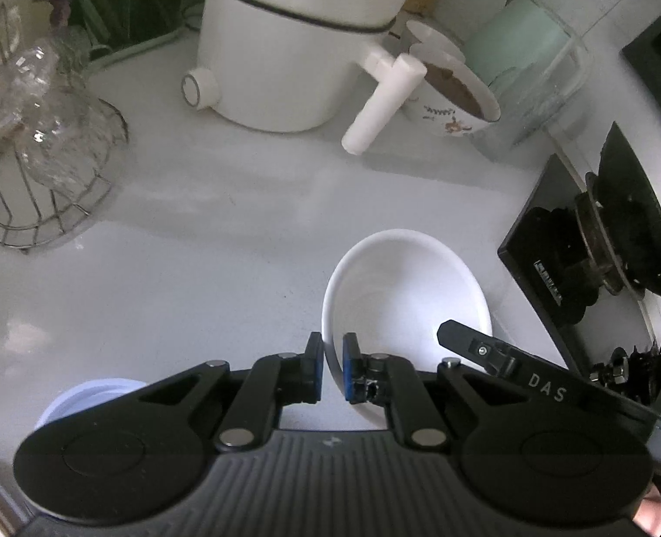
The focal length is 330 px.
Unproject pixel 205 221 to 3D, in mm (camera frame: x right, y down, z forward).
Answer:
(-97, -36, 240)

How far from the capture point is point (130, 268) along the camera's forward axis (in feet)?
0.672

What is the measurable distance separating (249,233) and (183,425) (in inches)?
7.96

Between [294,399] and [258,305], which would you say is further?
[258,305]

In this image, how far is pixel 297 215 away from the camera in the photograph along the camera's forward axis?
0.273 meters

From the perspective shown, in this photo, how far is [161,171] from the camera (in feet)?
0.781

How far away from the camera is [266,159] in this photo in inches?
11.07

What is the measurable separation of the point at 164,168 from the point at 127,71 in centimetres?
15.4

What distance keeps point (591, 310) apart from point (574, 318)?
89 millimetres

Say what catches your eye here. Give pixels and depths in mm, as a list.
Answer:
- white pot (286,56): 207 mm
- white bench (204,235): 236 mm

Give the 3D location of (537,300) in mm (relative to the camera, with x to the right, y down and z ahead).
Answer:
(256, 41, 347)

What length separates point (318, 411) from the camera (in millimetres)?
221

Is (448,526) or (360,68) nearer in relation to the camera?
(448,526)

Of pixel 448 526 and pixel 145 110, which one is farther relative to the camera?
pixel 145 110

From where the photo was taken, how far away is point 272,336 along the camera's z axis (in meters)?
0.230

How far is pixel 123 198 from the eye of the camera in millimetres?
218

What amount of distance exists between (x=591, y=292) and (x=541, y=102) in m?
0.320

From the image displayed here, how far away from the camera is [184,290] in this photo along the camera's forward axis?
0.216 metres
